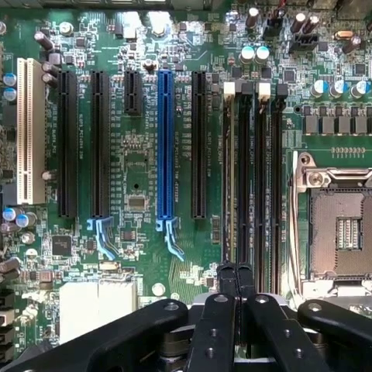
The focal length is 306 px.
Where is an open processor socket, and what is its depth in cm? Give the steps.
Location: (347, 232)
Edges: (352, 168), (353, 295)
Size in the image = √((353 − 352)² + (295 − 168)²) = 127 px
True size ≈ 8.1 cm
Depth = focal length × true size ÷ size in the image = 306 × 8.1 ÷ 127 = 19.5 cm
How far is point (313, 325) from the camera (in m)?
0.10
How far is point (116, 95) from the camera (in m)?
0.19
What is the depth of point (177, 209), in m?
0.19
